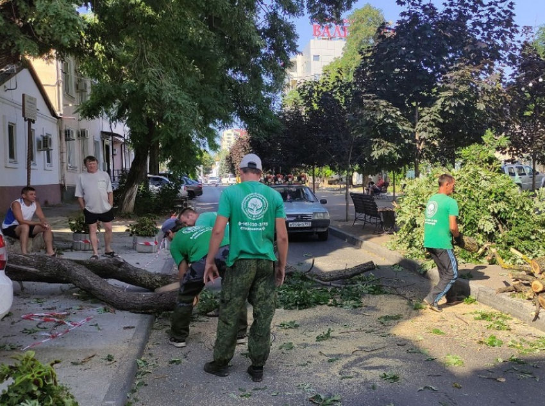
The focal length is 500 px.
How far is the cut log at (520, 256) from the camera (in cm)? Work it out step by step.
Edge pixels: (510, 247), (530, 262)
Actual span ≈ 31.9 cm
Span in the image = √((530 − 510)² + (262 − 247)²) = 25 px
Depth = focal length × actual span ÷ span in the image = 500 × 31.9 ÷ 25 = 638.0 cm
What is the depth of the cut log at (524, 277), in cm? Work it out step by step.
Edge pixels: (508, 274), (536, 279)
Actual span ≈ 32.9 cm
Span in the image = √((536 − 508)² + (279 − 274)²) = 28 px
Depth = focal length × actual span ÷ span in the image = 500 × 32.9 ÷ 28 = 587.5 cm
